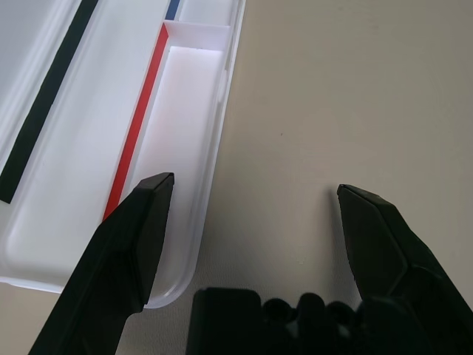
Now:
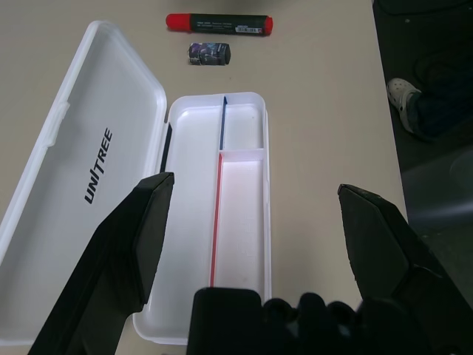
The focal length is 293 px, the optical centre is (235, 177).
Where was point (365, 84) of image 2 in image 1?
out of view
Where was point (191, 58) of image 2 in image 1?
out of view
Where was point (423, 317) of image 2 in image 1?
on the gripper
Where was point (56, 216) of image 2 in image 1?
out of view
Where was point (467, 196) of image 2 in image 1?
out of view
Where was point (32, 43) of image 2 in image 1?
out of view
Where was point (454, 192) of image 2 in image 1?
out of view
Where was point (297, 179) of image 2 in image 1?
[418, 164]
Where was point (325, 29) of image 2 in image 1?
out of view
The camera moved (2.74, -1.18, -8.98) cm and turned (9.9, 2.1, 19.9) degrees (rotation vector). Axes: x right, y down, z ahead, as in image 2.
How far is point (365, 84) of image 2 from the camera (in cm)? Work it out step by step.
Same point in image 1: out of view, so can't triangulate
Estimated depth ~ 26.1 cm
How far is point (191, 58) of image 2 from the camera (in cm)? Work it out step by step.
Same point in image 1: out of view, so can't triangulate
Estimated depth ~ 30.3 cm
